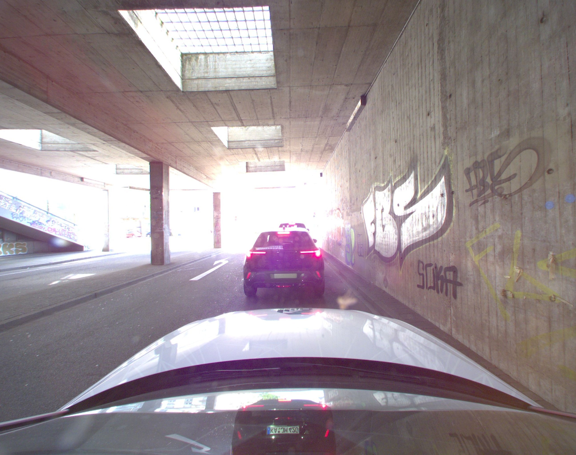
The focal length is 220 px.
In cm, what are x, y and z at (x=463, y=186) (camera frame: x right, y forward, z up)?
(203, 255, 47)

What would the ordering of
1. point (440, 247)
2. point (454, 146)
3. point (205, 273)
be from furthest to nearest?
point (205, 273) → point (440, 247) → point (454, 146)

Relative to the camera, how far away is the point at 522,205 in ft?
6.30

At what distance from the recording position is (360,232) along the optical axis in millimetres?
6367

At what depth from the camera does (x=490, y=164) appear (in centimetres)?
221

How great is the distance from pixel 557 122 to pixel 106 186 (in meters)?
20.8

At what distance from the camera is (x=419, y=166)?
3.39m

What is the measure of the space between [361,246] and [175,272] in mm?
6259

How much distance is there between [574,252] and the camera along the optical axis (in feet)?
5.12

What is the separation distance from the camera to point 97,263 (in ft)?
33.4

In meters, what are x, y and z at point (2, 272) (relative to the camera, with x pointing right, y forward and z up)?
(-11.96, 8.90, -1.88)

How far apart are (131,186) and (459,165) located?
20.2 meters

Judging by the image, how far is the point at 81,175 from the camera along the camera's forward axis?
13168 millimetres

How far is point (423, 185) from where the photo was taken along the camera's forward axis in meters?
3.34

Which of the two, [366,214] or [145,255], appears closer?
[366,214]

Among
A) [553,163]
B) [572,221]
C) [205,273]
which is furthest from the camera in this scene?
[205,273]

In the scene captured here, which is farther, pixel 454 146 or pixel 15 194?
pixel 15 194

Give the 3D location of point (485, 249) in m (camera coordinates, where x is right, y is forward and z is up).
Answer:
(2.05, 2.29, -0.25)

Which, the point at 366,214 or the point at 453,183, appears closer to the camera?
the point at 453,183

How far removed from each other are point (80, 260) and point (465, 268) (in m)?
17.3

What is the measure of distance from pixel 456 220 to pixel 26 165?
1762 cm

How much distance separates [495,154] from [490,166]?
121 millimetres

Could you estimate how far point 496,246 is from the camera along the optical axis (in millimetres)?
2173
